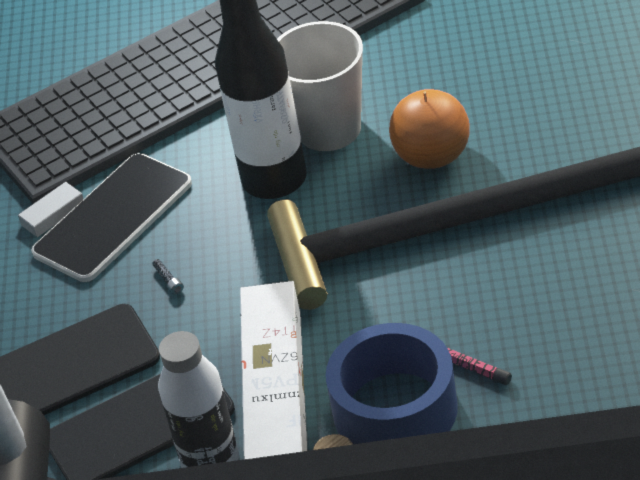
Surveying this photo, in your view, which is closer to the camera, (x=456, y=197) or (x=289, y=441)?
(x=289, y=441)

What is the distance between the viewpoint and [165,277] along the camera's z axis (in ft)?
5.50

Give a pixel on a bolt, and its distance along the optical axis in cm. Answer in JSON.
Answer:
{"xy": [168, 277], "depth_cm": 167.4}

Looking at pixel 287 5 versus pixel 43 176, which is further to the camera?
pixel 287 5

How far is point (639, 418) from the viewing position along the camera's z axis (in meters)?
1.01

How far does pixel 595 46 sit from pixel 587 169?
7.65 inches

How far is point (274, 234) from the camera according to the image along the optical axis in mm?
1685

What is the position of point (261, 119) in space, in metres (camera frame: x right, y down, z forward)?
(-0.050, -0.103, 1.675)

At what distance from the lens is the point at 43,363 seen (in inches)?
63.97

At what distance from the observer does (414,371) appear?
1.57m

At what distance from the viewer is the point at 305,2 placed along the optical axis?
75.03 inches

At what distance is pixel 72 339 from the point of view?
1.64 metres

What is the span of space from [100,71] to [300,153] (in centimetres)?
25.3

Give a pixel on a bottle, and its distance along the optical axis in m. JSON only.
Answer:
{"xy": [194, 403], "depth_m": 1.459}

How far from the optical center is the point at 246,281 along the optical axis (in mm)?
1672

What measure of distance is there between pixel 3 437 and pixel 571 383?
1.482 ft

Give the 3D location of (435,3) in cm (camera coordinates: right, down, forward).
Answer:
(11.2, -22.9, 190.5)

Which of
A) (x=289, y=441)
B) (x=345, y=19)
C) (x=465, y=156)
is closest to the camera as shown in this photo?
(x=289, y=441)

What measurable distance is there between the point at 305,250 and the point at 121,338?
0.560ft
